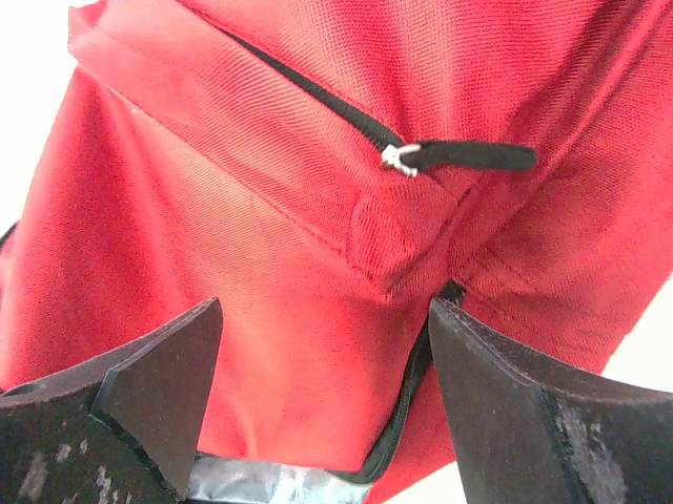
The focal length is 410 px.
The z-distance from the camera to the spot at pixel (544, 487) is 6.9 centimeters.
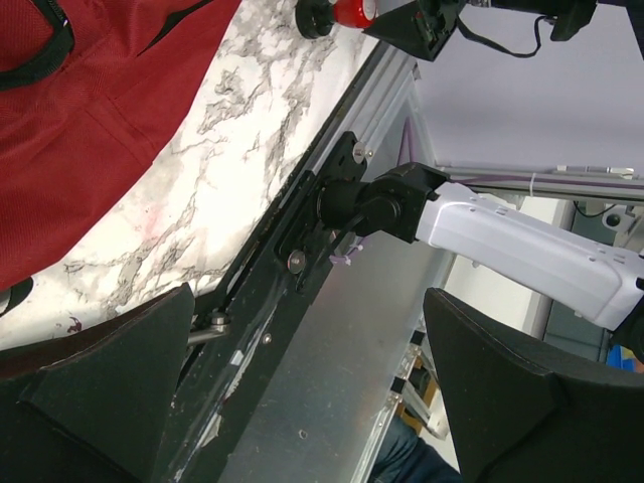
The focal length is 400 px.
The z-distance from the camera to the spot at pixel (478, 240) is 38.2 centimeters.
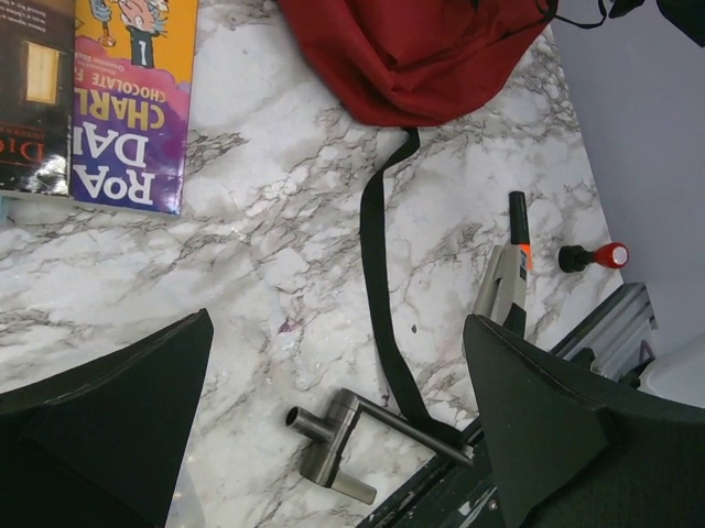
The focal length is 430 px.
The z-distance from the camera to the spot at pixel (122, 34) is 31.8 centimeters.
